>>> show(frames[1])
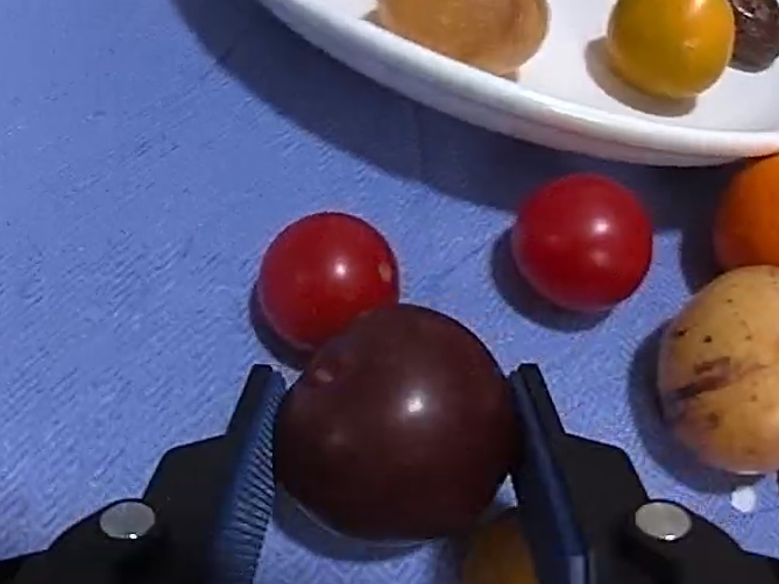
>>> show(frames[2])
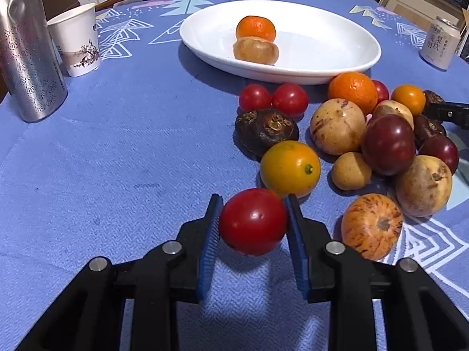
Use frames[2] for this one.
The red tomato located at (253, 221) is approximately 30 mm in width.
